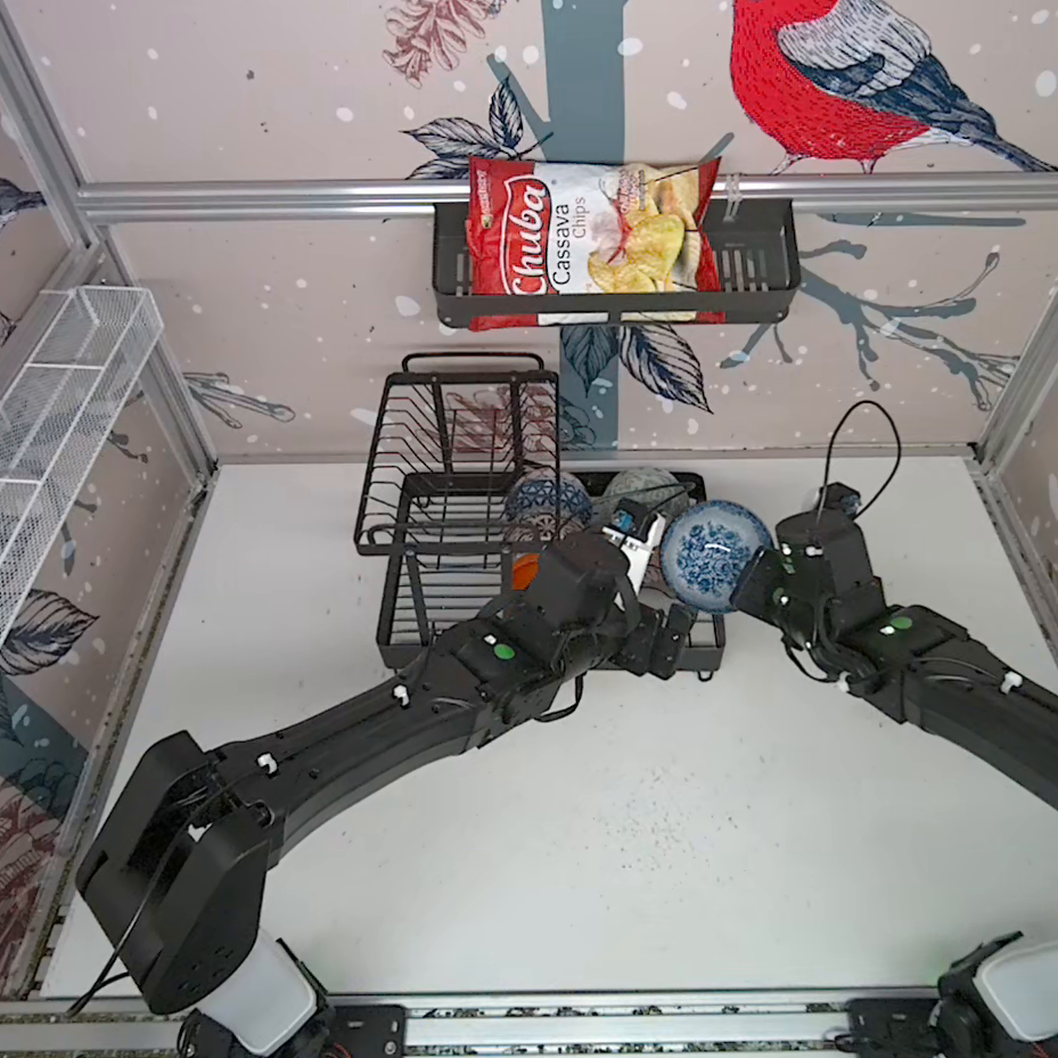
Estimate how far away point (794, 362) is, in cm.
119.1
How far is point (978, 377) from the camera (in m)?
1.202
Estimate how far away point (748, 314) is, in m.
0.949
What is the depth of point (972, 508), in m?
1.205
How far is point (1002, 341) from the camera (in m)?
1.153
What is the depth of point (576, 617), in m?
0.631
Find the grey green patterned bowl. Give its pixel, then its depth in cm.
(644, 484), 112.9 cm
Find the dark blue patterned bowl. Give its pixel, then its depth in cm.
(549, 500), 114.0 cm
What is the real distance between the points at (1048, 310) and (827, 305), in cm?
28.9
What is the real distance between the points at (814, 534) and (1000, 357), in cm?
72.6
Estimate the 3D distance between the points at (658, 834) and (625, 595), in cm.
37.0
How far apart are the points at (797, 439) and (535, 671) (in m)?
0.825
